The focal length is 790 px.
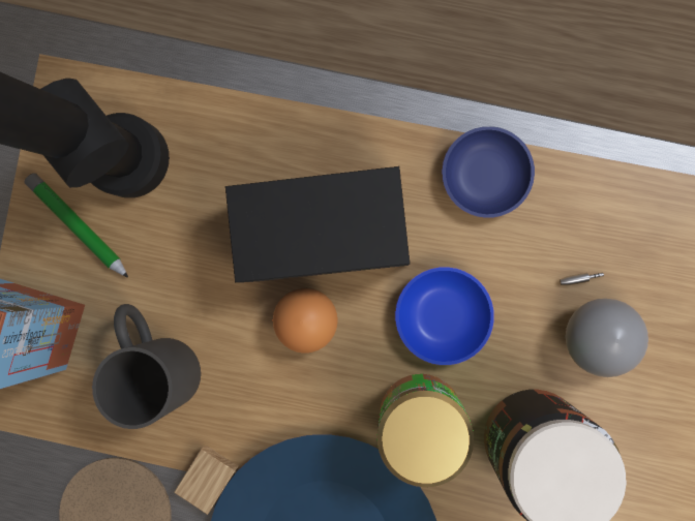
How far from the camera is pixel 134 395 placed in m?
0.711

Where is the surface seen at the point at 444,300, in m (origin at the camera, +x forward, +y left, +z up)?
(0.707, -0.087, -0.036)

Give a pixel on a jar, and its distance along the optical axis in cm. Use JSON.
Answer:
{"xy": [553, 459], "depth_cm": 56.1}

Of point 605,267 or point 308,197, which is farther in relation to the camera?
point 605,267

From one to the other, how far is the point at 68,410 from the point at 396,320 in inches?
12.47

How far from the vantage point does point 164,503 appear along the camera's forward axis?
0.721 meters

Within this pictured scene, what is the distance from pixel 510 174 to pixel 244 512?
0.386m

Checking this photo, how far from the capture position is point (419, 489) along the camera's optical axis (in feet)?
2.272

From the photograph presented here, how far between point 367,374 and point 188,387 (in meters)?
0.159

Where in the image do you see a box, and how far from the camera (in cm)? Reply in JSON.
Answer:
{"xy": [318, 224], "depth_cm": 62.3}

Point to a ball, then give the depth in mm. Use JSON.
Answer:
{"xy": [606, 337], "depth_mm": 638}

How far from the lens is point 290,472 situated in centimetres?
70.7

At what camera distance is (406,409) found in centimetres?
60.2

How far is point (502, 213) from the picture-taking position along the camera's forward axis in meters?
0.689

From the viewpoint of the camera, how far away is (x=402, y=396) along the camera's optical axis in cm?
60.6

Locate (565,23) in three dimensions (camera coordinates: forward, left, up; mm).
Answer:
(1555, -429, 468)

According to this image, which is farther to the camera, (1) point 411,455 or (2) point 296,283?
(2) point 296,283

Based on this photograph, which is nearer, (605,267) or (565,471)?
(565,471)

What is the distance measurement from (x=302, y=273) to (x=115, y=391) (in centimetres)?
19.9

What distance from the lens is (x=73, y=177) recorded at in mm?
586
